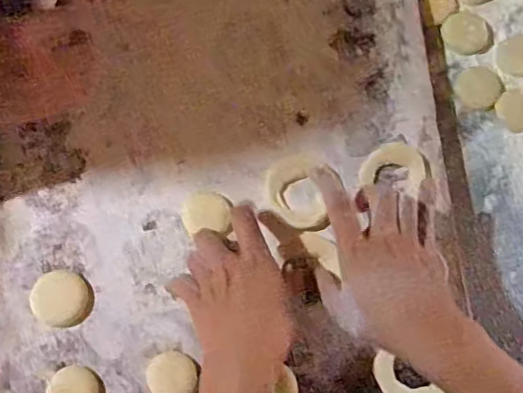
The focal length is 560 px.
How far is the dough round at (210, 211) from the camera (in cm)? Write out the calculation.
Edges: (181, 214), (231, 214)
Real size: about 4.7 cm
Size in the image = 231 - 181 = 50 px
Depth = focal length * real size / size in the image = 560 * 4.7 / 50 = 52.6 cm
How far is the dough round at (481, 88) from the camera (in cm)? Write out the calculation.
Edges: (453, 88), (504, 88)
Real size: about 5.1 cm
Size in the image = 504 - 453 = 51 px
Depth = focal length * real size / size in the image = 560 * 5.1 / 51 = 56.0 cm
